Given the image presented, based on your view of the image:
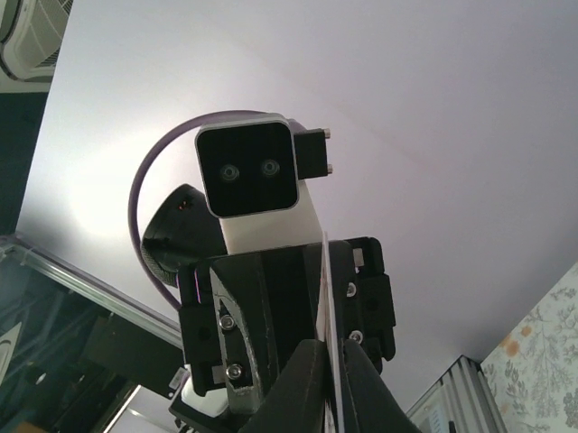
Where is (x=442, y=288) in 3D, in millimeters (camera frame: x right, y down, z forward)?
(295, 138, 720)

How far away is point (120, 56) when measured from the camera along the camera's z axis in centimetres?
67.7

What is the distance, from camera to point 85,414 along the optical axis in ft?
15.719

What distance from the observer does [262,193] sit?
18.2 cm

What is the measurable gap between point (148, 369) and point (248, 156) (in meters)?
0.930

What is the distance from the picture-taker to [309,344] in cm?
8.7

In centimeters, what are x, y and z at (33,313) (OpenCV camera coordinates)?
(-243.5, 93.3, 394.5)

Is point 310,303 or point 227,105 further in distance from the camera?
point 227,105

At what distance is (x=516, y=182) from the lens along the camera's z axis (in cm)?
62.4

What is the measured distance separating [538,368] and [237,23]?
0.717m

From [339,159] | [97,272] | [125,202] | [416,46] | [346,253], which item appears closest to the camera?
[346,253]

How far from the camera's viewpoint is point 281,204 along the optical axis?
184 mm

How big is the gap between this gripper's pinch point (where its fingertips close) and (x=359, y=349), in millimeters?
15

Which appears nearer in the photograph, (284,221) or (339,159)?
(284,221)

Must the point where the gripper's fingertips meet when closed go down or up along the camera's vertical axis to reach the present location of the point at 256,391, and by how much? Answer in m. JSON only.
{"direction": "down", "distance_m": 0.036}

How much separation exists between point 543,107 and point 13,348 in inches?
172.93

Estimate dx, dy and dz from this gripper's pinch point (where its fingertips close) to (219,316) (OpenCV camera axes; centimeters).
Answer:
(-4.0, 0.7, 7.3)

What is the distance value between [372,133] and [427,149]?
97 millimetres

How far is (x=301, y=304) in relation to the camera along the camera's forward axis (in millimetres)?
167

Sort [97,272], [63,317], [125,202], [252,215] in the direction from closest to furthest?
[252,215] < [125,202] < [97,272] < [63,317]

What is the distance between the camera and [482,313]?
0.721 m

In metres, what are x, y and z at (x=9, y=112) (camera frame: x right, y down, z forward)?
(-1.639, -0.615, 2.449)

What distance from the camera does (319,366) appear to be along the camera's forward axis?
77 mm

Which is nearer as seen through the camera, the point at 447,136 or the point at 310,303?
the point at 310,303

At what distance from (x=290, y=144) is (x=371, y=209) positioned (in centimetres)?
53.6

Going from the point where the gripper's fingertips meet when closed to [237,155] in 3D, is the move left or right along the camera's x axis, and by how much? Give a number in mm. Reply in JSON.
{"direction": "left", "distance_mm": 34}
